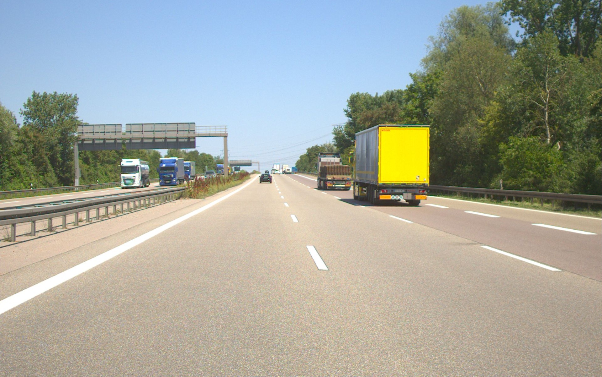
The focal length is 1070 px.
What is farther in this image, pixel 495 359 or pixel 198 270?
pixel 198 270

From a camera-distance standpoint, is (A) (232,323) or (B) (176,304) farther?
(B) (176,304)

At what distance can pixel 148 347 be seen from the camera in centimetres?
949

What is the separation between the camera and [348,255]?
2034 cm

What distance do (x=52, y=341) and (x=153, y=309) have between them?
2392 millimetres

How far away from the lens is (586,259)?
19833 millimetres

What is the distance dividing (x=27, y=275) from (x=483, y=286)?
671 cm

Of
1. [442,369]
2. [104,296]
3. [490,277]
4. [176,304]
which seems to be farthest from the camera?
[490,277]

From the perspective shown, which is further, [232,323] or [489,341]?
[232,323]

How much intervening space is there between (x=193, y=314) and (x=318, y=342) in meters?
2.31

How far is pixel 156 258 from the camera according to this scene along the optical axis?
19370 mm

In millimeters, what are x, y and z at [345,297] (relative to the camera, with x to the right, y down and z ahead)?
(579, 1397, 13480)

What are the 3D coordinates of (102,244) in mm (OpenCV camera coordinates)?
(-4207, 1271, 23063)

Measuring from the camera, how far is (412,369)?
8.45m

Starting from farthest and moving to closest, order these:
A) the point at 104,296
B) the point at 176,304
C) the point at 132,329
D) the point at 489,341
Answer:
the point at 104,296 > the point at 176,304 > the point at 132,329 > the point at 489,341

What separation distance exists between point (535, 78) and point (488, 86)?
1185 cm

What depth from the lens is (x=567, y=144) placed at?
62340 mm

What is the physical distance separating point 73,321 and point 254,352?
8.83ft

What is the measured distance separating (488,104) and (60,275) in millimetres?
65675

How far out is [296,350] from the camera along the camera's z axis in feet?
30.8

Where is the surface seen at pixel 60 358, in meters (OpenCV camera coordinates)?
(-1.99, 1.43, 8.94)

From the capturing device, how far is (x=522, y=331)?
35.5ft

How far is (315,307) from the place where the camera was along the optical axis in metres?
12.4
